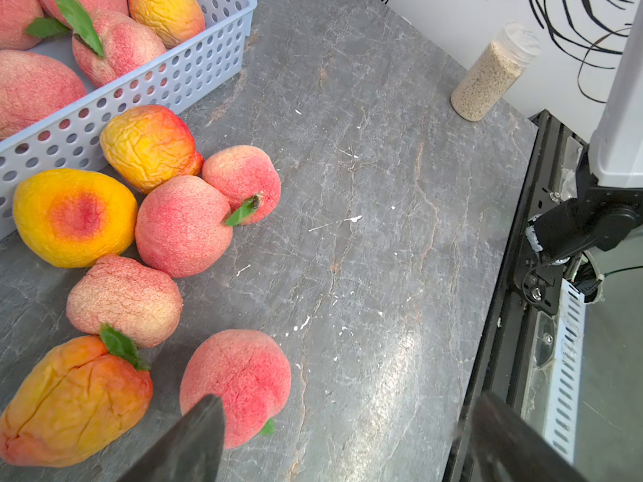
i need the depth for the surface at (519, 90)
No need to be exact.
59 cm
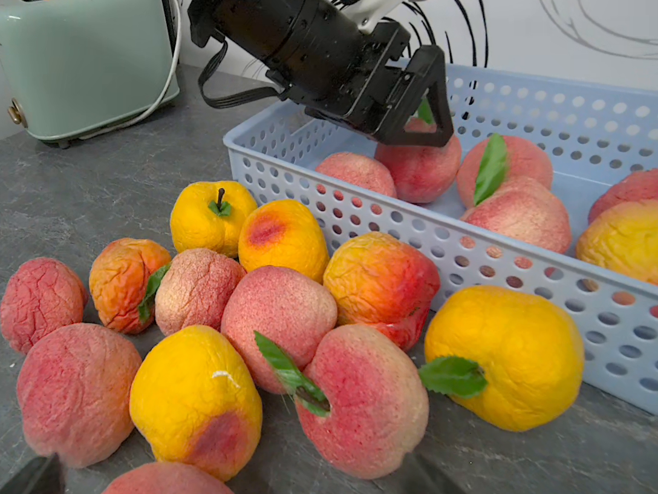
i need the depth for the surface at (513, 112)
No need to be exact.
46 cm
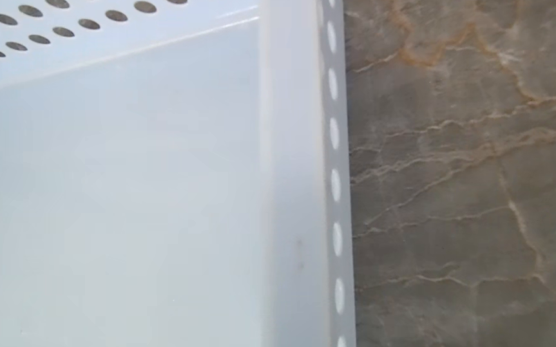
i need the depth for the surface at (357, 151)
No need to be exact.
15 cm
